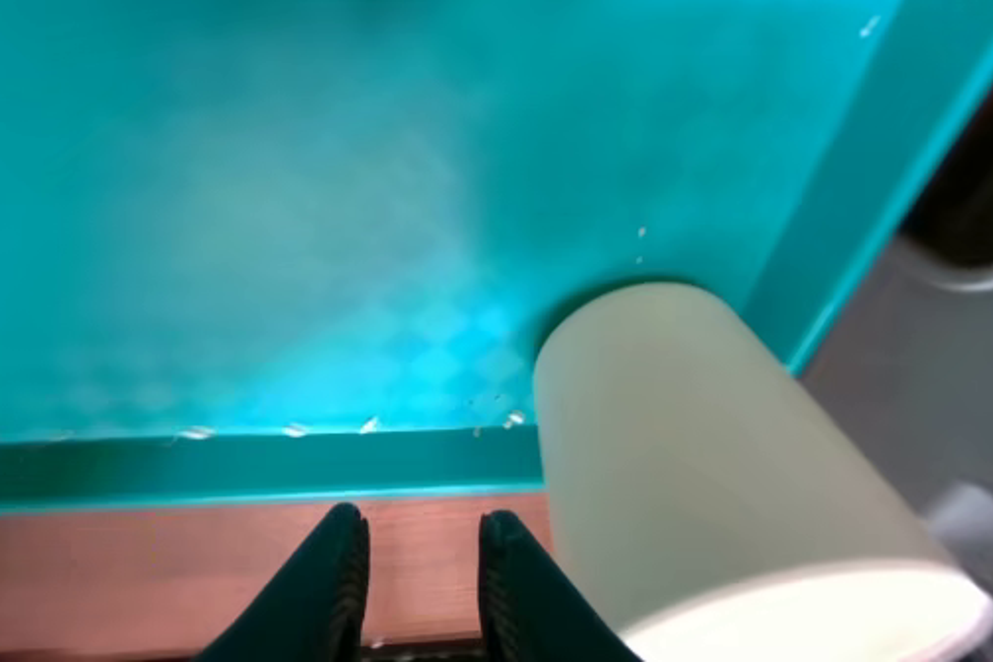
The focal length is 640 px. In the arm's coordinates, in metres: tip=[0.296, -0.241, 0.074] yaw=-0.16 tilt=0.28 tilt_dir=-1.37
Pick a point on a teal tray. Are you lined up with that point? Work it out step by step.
Teal tray: at (219, 196)
Spot straight below the gripper: (391, 241)
Error right in the picture ~ -0.038 m
Error up in the picture ~ 0.014 m
Picture right, in the arm's axes = (cos(yaw), sin(yaw)) = (cos(-0.16), sin(-0.16)) = (0.987, -0.159)
Picture up, in the arm's axes = (-sin(yaw), cos(yaw)) = (0.159, 0.987)
Move = error right * picture right + error up * picture up = -0.038 * (0.987, -0.159) + 0.014 * (0.159, 0.987) = (-0.035, 0.020) m
New position = tip + move = (0.296, -0.241) + (-0.035, 0.020) = (0.261, -0.221) m
Distance to move = sqrt((-0.035)**2 + 0.020**2) = 0.040 m
Lined up (within 0.02 m)? 0.040 >= 0.02, so no
